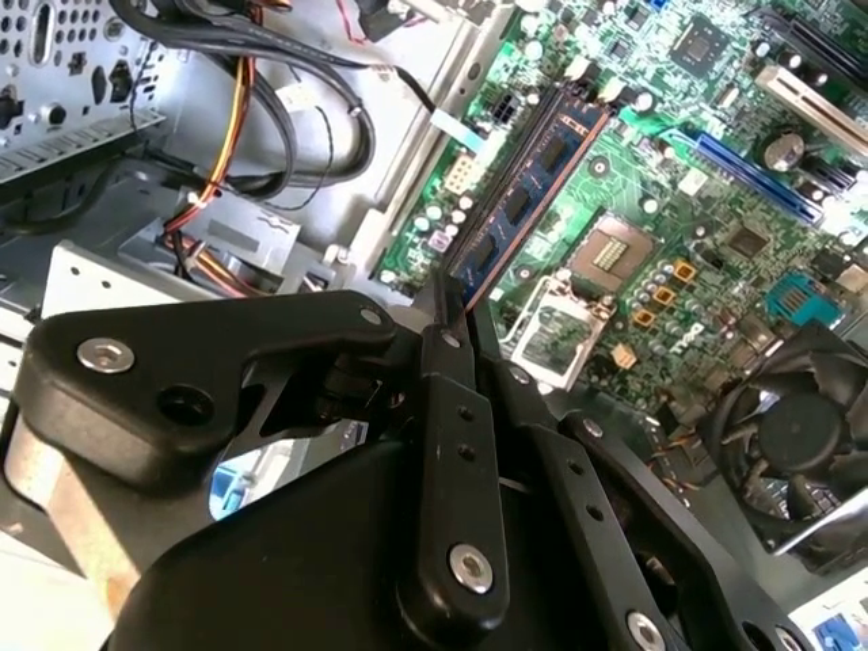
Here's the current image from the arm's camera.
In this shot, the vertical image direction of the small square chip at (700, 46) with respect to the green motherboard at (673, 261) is up.
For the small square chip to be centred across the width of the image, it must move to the left.
